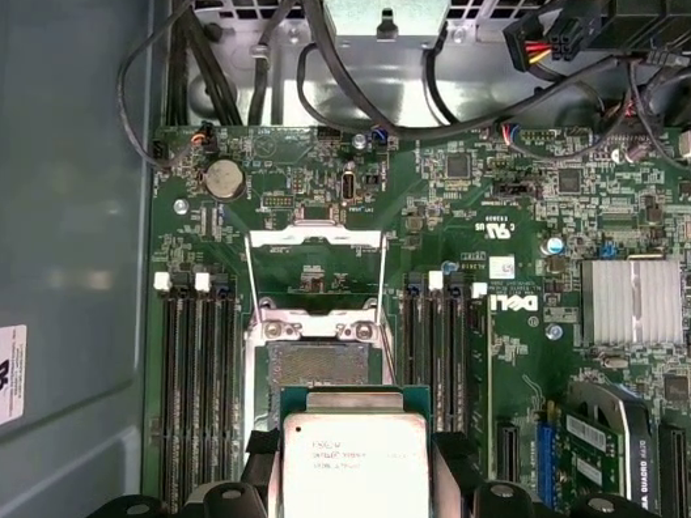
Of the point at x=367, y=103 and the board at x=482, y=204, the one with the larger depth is the board at x=482, y=204.
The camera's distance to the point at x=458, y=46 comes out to 0.29 metres.
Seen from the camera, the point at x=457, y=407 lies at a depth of 0.26 metres.
